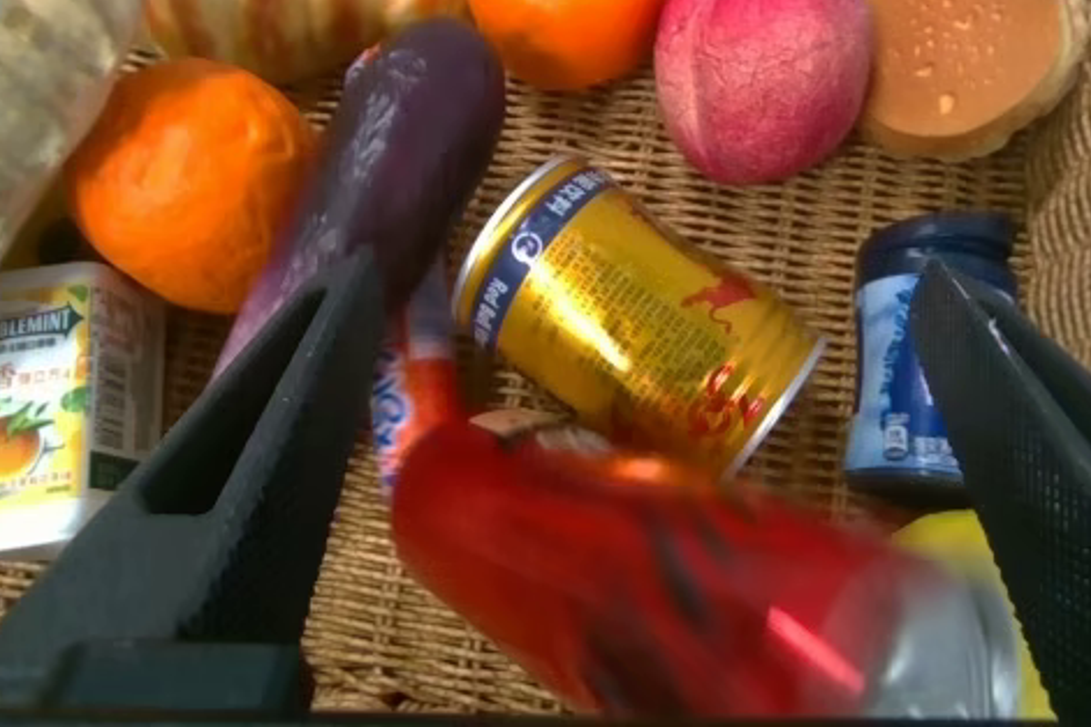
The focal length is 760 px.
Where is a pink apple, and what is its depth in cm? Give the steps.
Location: (765, 65)
Edges: (656, 75), (867, 75)
Size in the image = 867 − 656 = 211 px
True size ≈ 6.6 cm
Distance from the camera = focal length × true size ÷ size in the image = 760 × 6.6 ÷ 211 = 23.8 cm
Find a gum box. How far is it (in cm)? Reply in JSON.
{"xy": [15, 415], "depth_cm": 20.3}
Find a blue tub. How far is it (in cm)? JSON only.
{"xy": [890, 366], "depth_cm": 21.9}
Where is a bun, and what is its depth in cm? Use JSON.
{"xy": [976, 35], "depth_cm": 24.1}
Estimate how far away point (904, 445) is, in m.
0.21
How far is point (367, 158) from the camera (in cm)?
21.0
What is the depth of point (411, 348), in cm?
21.3
